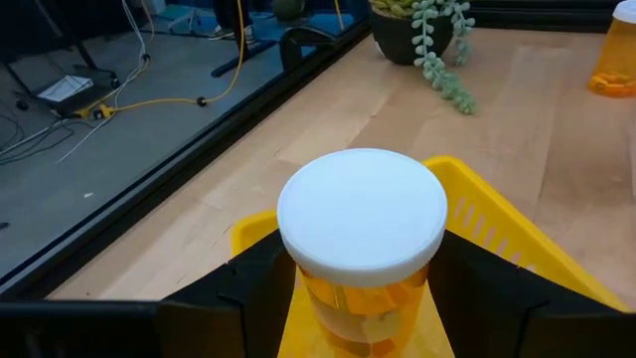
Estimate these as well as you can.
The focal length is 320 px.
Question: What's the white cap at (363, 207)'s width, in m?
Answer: about 0.042 m

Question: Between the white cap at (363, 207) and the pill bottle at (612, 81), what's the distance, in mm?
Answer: about 317 mm

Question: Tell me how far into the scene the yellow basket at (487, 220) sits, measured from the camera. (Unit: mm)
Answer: about 144 mm

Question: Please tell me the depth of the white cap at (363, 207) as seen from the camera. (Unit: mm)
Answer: about 82 mm

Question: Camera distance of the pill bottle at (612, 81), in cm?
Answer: about 27.1 cm

